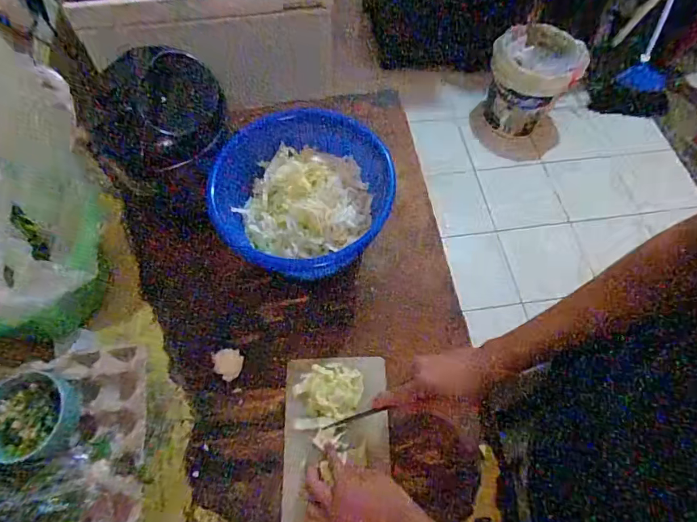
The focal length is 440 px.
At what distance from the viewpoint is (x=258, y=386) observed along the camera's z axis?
26.00 inches

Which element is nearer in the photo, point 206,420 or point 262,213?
point 206,420

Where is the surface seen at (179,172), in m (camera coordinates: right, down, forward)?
(-0.273, -0.143, 0.709)

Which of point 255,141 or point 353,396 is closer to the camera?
point 353,396

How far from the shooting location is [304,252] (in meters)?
0.696

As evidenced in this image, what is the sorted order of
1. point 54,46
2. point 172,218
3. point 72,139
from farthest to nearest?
point 172,218 > point 72,139 > point 54,46

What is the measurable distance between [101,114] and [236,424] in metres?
0.494

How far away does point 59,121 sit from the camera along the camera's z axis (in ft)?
2.045

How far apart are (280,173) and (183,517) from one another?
1.671ft

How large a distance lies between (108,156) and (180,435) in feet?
1.406

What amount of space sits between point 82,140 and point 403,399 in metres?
0.604

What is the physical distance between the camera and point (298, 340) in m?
0.691

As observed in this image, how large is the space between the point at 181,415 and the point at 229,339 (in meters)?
0.126

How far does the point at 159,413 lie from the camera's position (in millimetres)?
633

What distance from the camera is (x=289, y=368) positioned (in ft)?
2.209

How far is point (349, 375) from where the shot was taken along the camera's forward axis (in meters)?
0.642

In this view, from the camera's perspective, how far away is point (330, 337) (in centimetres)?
68.9

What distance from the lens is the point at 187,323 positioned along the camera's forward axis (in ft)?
2.256

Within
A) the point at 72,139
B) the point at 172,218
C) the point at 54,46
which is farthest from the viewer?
the point at 172,218

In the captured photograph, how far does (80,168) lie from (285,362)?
0.424 metres

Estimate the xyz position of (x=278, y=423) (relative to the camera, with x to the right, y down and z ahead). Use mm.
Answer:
(-102, 239, 646)

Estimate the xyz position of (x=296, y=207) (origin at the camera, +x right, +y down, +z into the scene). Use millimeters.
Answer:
(-82, -84, 689)
